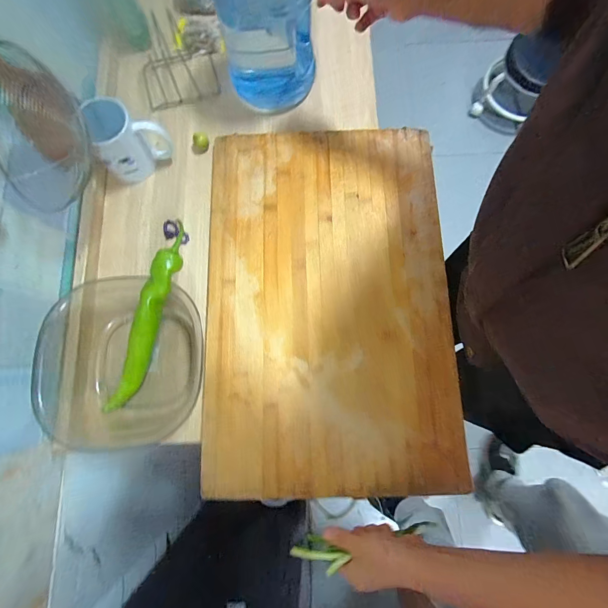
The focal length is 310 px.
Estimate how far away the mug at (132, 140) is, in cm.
49.9
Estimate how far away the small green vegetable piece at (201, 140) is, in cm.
53.4
